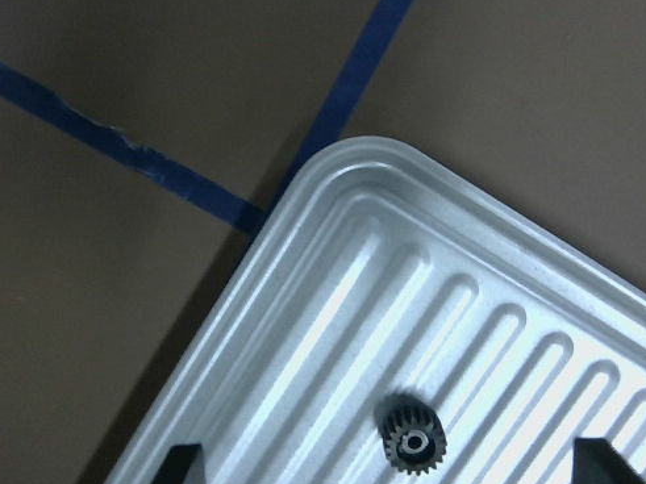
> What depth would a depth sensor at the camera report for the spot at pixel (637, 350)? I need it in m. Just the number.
0.211
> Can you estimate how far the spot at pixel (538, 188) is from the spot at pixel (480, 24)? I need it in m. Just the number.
0.058
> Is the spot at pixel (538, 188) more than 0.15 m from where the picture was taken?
yep
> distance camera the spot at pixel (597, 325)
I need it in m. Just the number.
0.209
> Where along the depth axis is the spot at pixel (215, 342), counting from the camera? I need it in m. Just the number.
0.208
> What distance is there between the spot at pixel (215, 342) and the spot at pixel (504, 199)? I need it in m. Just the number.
0.110
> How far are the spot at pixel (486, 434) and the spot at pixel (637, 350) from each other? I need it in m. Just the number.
0.060
